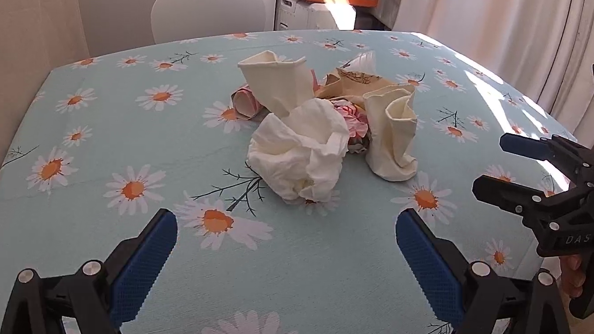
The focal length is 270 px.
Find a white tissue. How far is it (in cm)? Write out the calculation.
Pixel: (297, 151)
Edges: (282, 197), (313, 98)
Span in the image = √((313 − 282)² + (197 − 98)²) = 104 px
True span ≈ 7.4 cm
Depth = focal length × true span / span in the image = 270 × 7.4 / 104 = 19.2 cm
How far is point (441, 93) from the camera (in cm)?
39.8
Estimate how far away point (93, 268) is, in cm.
6.1
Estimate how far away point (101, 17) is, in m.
0.892
